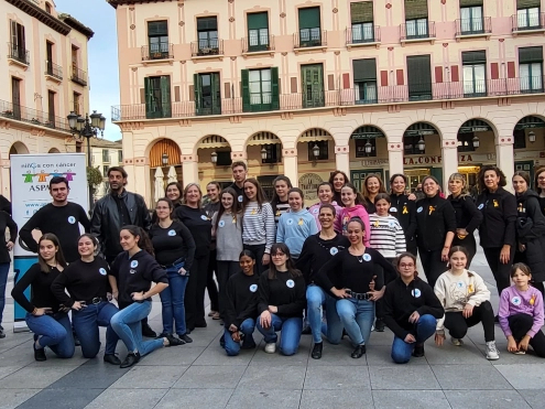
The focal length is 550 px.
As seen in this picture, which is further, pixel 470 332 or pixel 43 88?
pixel 43 88

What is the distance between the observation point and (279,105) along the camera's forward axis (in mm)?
28326

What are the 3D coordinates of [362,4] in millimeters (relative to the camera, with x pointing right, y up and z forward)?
(4564, 10070, 27862)

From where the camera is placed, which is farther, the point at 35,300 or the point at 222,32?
the point at 222,32

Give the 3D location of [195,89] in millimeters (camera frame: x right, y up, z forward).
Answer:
(-4023, 5980, 28886)

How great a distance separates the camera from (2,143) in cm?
2809

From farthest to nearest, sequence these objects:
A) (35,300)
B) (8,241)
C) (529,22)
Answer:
(529,22) > (8,241) > (35,300)

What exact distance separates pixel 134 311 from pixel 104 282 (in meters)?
0.60

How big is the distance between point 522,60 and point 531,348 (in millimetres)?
24963

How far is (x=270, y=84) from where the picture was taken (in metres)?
28.5

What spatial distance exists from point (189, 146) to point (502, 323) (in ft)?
80.7

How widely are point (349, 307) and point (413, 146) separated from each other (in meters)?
25.7

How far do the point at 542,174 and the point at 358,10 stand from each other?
2300 centimetres

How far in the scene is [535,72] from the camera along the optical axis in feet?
89.1

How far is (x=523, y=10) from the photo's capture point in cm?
2714

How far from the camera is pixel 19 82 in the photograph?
98.1ft

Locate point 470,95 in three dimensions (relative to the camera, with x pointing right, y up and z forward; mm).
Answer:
(9837, 5409, 27309)

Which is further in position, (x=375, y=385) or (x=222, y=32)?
(x=222, y=32)

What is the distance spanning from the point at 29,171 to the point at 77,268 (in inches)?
96.7

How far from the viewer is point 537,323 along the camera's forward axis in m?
5.56

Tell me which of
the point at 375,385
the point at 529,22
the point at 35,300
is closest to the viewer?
the point at 375,385

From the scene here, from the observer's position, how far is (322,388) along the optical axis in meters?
4.80

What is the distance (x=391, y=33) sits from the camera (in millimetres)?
27769
